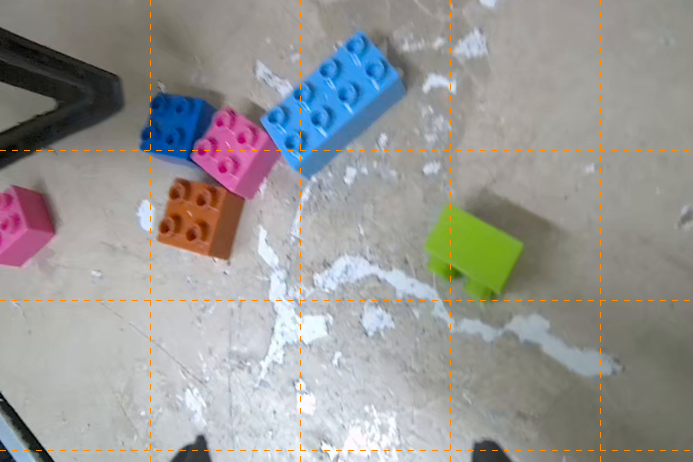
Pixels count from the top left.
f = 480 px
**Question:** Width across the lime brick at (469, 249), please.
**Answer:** Approx. 2.2 centimetres

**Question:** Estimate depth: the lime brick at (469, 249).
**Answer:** Approx. 17.6 centimetres

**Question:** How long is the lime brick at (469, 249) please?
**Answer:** Approx. 3.1 centimetres

